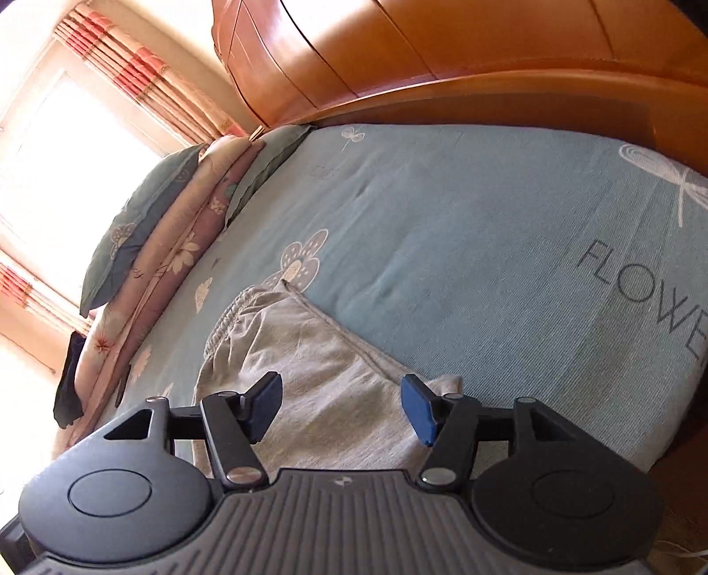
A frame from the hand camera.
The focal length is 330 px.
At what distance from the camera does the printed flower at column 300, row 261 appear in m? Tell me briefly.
About 0.449 m.
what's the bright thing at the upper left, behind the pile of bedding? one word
Window
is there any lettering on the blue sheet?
Yes, there's dark lettering printed on the right side of the sheet.
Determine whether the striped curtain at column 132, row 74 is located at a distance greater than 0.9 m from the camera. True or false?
true
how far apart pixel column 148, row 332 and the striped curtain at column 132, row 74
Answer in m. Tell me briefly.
1.998 m
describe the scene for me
The gripper is over a bed with a blue flower-print sheet, and a crumpled light grey garment lies right in front of it. Folded pink and blue bedding is piled at the left by a bright window with patterned curtains. A shiny brown headboard runs along the top right.
